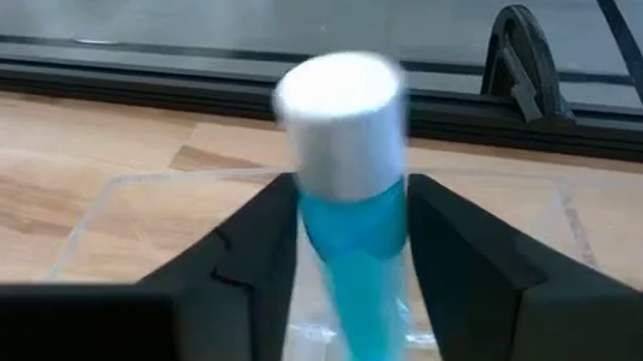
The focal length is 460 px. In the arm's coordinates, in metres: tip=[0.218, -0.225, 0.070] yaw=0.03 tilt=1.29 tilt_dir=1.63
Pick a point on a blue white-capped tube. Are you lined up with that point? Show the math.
Blue white-capped tube: pixel (349, 176)
Going straight down, the gripper lands at: (353, 191)
Offset right in the image ≈ -0.001 m
Offset up in the image ≈ -0.012 m (measured in the arm's xy plane; from this camera angle, the point appears above the landing spot)
Image right, in the arm's axes = (cos(yaw), sin(yaw)) = (cos(0.03), sin(0.03)) = (1.000, 0.030)
Image up, in the arm's axes = (-sin(yaw), cos(yaw)) = (-0.030, 1.000)
Move = offset right × image right + offset up × image up = -0.001 × (1.000, 0.030) + (-0.012) × (-0.030, 1.000) = (-0.001, -0.012) m
Target = tip + move = (0.218, -0.225) + (-0.001, -0.012) = (0.217, -0.237) m
Length of the move = √((-0.001)² + (-0.012)²) = 0.012 m
Lined up (within 0.02 m)? 0.012 < 0.02, so yes
